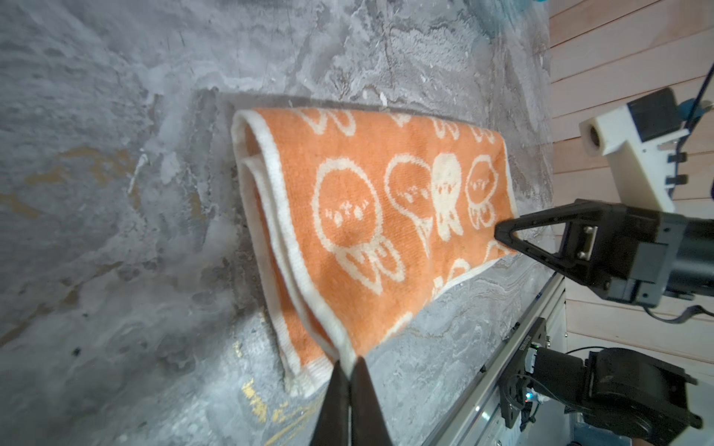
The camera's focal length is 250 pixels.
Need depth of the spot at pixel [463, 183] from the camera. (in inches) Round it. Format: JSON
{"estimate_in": 9}
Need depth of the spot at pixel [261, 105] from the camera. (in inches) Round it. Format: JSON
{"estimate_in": 5}
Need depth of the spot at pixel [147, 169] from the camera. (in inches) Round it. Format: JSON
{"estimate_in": 4}
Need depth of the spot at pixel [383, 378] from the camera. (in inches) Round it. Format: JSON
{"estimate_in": 7}
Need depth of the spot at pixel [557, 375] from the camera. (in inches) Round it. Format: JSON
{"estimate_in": 14}
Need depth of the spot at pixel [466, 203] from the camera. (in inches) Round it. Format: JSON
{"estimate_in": 9}
